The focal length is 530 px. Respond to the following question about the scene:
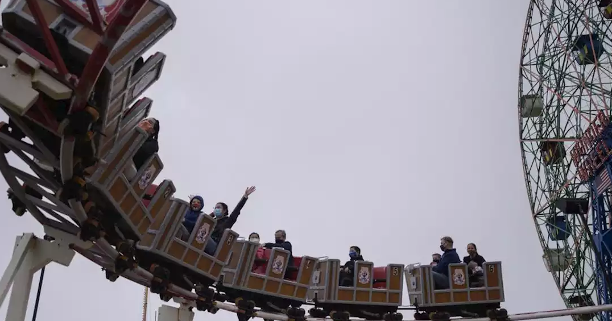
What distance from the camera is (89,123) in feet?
15.3

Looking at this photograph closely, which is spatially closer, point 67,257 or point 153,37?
point 153,37

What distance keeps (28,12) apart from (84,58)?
583mm

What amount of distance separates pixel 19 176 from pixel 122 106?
195cm

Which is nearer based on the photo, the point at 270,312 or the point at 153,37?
the point at 153,37

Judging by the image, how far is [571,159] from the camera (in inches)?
926

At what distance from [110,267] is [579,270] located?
22.3 m

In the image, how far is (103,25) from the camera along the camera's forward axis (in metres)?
4.22

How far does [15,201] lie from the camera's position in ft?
23.2

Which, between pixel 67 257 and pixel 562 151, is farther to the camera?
pixel 562 151

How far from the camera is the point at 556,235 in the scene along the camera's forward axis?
25257 millimetres

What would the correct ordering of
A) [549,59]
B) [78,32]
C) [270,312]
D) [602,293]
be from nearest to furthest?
[78,32] < [270,312] < [602,293] < [549,59]

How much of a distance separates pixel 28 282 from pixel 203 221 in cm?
262

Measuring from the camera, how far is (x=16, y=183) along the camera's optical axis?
261 inches

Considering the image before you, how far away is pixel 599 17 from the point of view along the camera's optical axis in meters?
22.2

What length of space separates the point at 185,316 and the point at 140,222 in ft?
10.1

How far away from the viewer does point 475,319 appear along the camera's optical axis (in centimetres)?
1055

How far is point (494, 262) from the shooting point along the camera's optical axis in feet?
34.7

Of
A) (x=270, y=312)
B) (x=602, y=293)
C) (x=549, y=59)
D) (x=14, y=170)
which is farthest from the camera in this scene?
(x=549, y=59)

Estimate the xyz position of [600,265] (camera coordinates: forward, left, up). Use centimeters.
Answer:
(2030, -1126, -403)

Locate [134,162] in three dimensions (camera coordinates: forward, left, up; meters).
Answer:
(7.20, 2.31, -0.03)

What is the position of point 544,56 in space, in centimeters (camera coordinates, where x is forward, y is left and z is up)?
(2517, -1128, 492)

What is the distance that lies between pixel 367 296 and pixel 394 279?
68 cm
